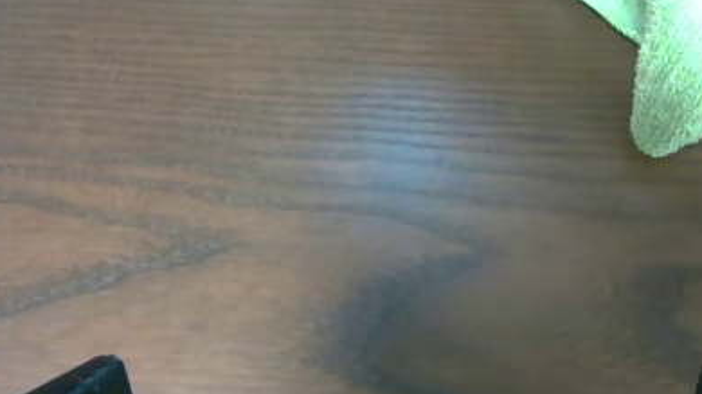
The spot at column 130, row 117 appears at a camera distance of 22.4 cm.
The spot at column 254, row 81 appears at a camera distance of 22.8 cm.
By my estimate, the spot at column 99, row 0 is 24.9 cm from the camera.
The direct distance between the spot at column 254, row 81 and the spot at column 130, row 117 works out to 4.7 cm.
Comparing the spot at column 76, row 141 with the spot at column 150, row 355, the nearer to the camera is the spot at column 150, row 355.
Looking through the camera, the spot at column 197, row 18 is about 24.2 cm away.
The range from the camera to the spot at column 220, row 90 is 22.7 cm.
